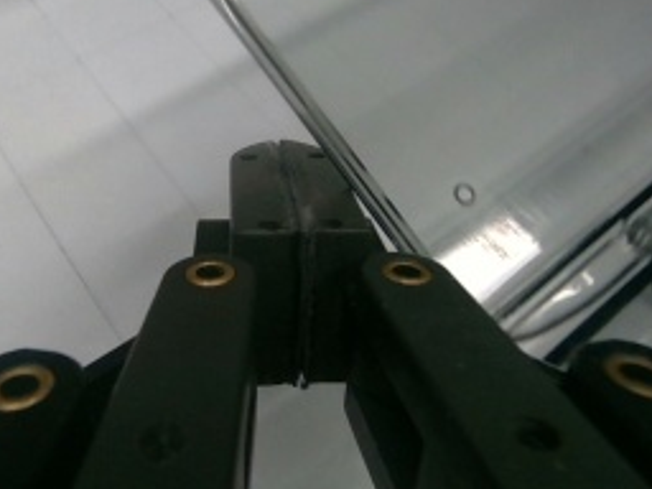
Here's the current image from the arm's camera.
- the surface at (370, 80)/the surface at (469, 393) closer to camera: surface at (469, 393)
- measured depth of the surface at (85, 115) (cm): 14
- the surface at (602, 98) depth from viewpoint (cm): 16
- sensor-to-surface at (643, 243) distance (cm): 14
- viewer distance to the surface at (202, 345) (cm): 6
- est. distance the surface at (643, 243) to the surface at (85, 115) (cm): 14
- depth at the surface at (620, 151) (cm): 15
